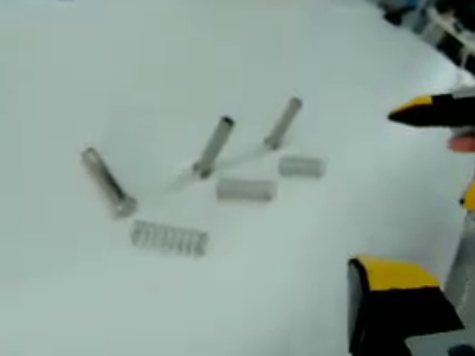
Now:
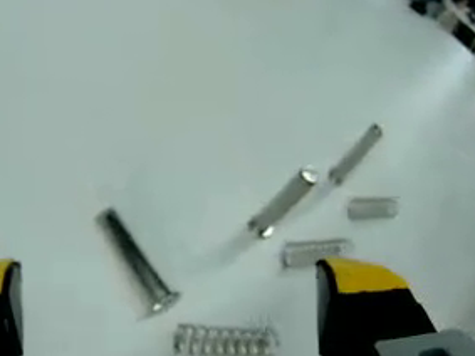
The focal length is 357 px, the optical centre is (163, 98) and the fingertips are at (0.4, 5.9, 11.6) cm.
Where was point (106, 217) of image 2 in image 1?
[87, 154]
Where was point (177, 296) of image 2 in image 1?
[135, 203]
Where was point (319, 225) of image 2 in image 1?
[252, 172]
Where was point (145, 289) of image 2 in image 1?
[113, 196]
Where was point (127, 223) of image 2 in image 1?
[102, 158]
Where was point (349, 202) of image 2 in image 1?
[282, 161]
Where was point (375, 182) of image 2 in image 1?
[304, 147]
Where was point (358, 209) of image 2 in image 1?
[290, 166]
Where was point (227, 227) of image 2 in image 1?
[178, 166]
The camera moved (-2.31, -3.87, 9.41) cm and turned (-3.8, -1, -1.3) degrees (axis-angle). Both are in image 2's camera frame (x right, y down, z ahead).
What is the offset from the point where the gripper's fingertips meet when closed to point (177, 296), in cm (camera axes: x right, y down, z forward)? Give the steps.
In image 1: (135, 203)
Lens distortion: too large to triangulate
Estimated depth ≈ 15.0 cm
Right of the camera ≈ 0.6 cm
Down from the camera ≈ 9.3 cm
From the fingertips = (right, down, depth) − fingertips = (0.6, 9.3, 15.0) − (0.4, 5.9, 11.6) = (0.2, 3.4, 3.4) cm
Between the fingers? no
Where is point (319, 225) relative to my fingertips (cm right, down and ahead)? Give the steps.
In image 1: (252, 172)
Lens distortion: too large to triangulate
Estimated depth ≈ 21.8 cm
Right of the camera ≈ 10.7 cm
Down from the camera ≈ 8.8 cm
From the fingertips = (right, down, depth) − fingertips = (10.7, 8.8, 21.8) − (0.4, 5.9, 11.6) = (10.3, 2.9, 10.2) cm
Between the fingers? no
